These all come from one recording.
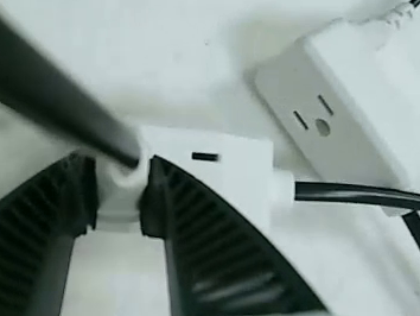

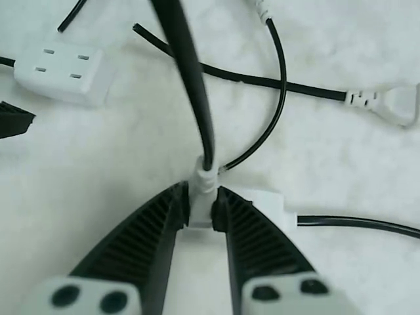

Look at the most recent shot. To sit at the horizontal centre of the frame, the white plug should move right.
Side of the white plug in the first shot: right.
